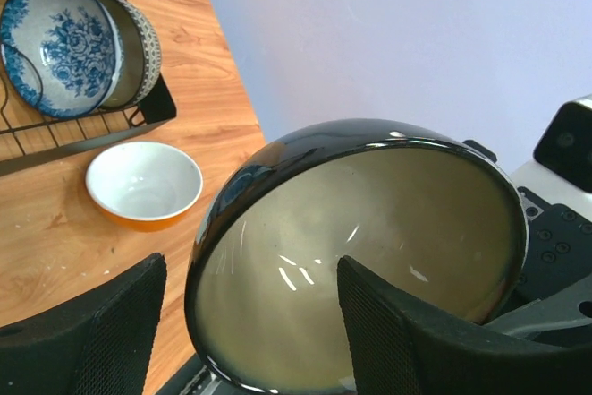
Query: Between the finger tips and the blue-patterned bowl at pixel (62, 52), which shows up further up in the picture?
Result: The blue-patterned bowl at pixel (62, 52).
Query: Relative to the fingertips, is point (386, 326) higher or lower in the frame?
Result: Lower.
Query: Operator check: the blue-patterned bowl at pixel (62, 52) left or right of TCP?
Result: left
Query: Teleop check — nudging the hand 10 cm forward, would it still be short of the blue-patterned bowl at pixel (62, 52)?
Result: Yes.
